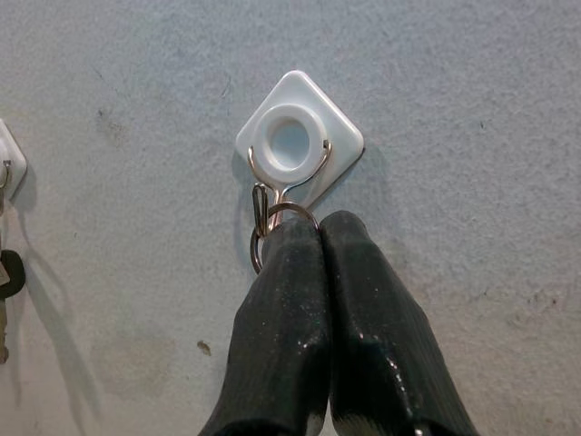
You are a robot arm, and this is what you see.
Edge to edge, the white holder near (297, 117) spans 4 centimeters.
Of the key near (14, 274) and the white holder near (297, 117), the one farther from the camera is the key.
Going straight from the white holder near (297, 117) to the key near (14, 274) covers 25 centimeters.
